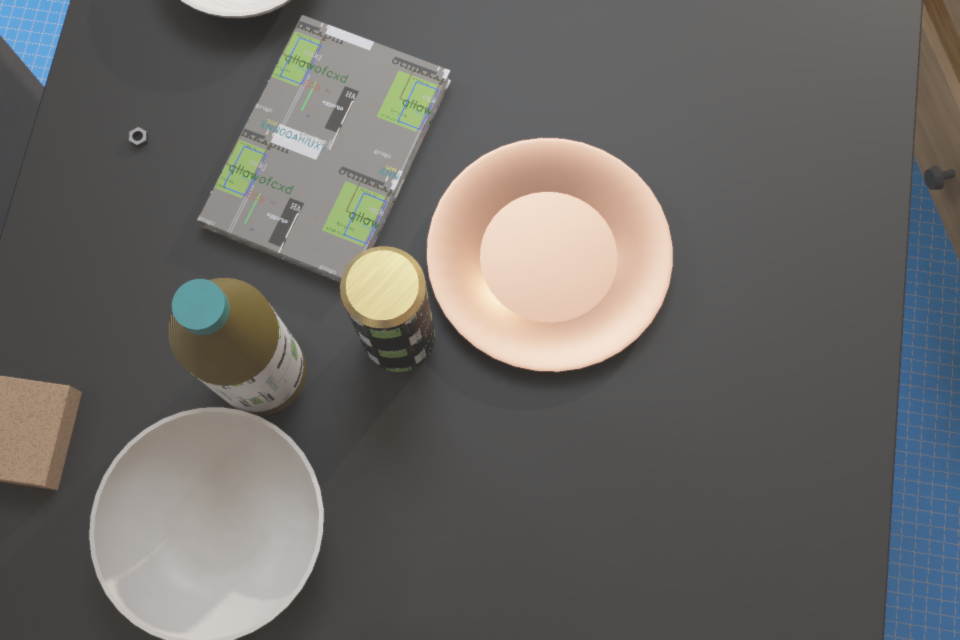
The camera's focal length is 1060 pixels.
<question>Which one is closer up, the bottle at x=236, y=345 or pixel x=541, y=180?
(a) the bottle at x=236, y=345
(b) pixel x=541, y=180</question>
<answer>(a) the bottle at x=236, y=345</answer>
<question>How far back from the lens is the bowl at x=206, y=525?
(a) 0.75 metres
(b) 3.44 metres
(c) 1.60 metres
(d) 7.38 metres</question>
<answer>(a) 0.75 metres</answer>
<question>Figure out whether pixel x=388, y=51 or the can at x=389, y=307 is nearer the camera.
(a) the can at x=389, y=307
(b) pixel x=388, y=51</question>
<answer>(a) the can at x=389, y=307</answer>
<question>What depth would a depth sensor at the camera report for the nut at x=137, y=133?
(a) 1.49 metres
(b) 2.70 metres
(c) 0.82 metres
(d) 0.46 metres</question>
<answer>(c) 0.82 metres</answer>
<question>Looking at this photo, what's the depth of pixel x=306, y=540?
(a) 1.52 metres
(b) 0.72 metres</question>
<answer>(b) 0.72 metres</answer>
